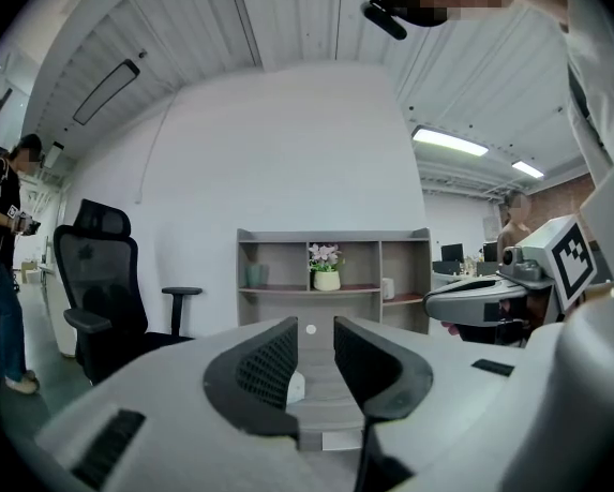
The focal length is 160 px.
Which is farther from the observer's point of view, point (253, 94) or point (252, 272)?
point (253, 94)

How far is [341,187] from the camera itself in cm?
79.9

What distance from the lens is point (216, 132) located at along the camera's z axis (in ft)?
2.890

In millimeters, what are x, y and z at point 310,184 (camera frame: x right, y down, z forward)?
(15, -319, 810)

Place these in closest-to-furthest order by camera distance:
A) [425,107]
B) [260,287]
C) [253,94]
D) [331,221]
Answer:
[260,287] → [331,221] → [253,94] → [425,107]

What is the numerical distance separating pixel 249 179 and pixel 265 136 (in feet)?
0.983

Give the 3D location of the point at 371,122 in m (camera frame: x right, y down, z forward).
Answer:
(0.399, -0.777, 0.819)

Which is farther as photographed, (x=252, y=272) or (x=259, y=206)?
(x=259, y=206)

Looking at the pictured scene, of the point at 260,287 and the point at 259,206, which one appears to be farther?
the point at 259,206

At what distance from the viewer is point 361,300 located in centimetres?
75.2

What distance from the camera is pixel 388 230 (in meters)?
0.768

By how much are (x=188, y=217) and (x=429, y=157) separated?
343.1cm

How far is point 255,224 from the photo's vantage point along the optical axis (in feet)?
2.667

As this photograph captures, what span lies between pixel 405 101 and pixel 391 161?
4.532 ft

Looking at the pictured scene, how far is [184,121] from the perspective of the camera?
919mm

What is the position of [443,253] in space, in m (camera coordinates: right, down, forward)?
(2.825, 0.181, 2.750)

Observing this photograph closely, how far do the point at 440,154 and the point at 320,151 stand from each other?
272.8 centimetres

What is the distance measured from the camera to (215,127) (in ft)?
2.906

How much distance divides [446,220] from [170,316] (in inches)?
195.61

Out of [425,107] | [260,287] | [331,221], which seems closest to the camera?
[260,287]

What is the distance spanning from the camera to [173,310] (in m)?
0.738

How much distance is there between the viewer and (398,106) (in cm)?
82.0

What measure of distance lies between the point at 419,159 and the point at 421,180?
0.914 m
